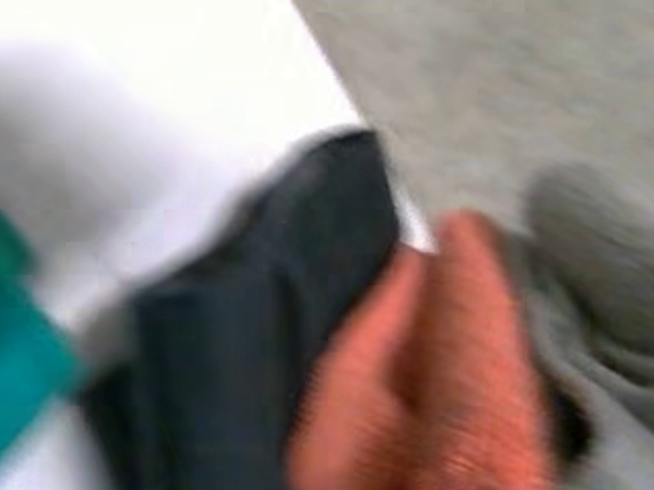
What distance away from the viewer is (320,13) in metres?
0.606

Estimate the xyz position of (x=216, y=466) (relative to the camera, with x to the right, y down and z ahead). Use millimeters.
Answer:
(-26, 52, 188)

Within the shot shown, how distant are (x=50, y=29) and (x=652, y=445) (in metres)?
0.233

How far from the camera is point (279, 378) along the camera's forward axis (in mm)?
204

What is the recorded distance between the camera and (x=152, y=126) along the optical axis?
0.326m

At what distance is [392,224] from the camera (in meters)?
0.316

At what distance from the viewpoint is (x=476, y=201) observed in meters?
0.647

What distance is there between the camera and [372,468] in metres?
0.213

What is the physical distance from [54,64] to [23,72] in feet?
0.067

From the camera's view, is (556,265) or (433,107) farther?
(433,107)

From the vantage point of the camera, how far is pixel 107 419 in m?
0.221

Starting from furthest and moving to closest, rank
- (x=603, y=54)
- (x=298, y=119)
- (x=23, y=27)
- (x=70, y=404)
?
1. (x=603, y=54)
2. (x=298, y=119)
3. (x=23, y=27)
4. (x=70, y=404)

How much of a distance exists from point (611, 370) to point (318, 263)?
0.084 metres

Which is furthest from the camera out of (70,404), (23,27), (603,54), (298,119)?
(603,54)

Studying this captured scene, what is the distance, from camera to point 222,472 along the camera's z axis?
0.188 m

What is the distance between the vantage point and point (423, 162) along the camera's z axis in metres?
0.641

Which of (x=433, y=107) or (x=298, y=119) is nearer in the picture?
(x=298, y=119)

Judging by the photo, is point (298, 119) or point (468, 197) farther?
point (468, 197)

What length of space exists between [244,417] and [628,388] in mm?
88

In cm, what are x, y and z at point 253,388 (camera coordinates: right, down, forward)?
(-1.8, 3.4, 19.1)

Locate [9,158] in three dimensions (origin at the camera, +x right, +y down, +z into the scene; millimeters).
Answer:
(-98, -27, 237)

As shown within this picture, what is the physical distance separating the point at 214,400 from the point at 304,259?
6.0 centimetres

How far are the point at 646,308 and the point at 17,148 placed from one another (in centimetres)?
18.7
